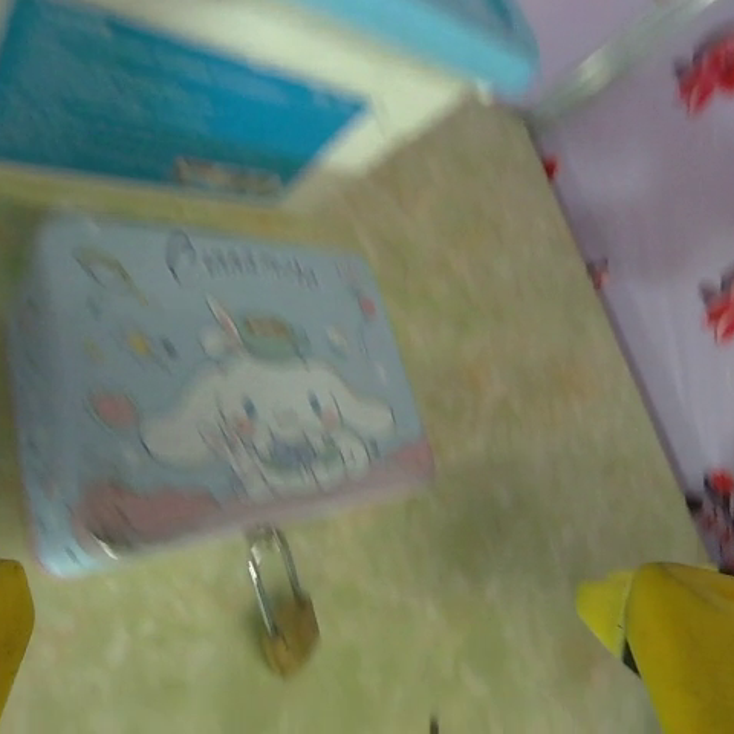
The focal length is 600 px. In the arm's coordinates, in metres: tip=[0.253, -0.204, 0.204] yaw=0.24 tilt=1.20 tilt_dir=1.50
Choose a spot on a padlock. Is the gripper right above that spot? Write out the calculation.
Padlock: pixel (289, 620)
Spot straight below the gripper: (13, 662)
Offset right in the image ≈ 0.109 m
Offset up in the image ≈ 0.026 m
Image right, in the arm's axes = (cos(yaw), sin(yaw)) = (cos(0.24), sin(0.24)) = (0.971, 0.238)
Image up, in the arm's axes = (-sin(yaw), cos(yaw)) = (-0.238, 0.971)
Move = offset right × image right + offset up × image up = 0.109 × (0.971, 0.238) + 0.026 × (-0.238, 0.971) = (0.100, 0.051) m
New position = tip + move = (0.253, -0.204) + (0.100, 0.051) = (0.353, -0.153) m
Length of the move = √(0.100² + 0.051²) = 0.112 m
Lined up (within 0.02 m)? 0.112 ≥ 0.02, so no
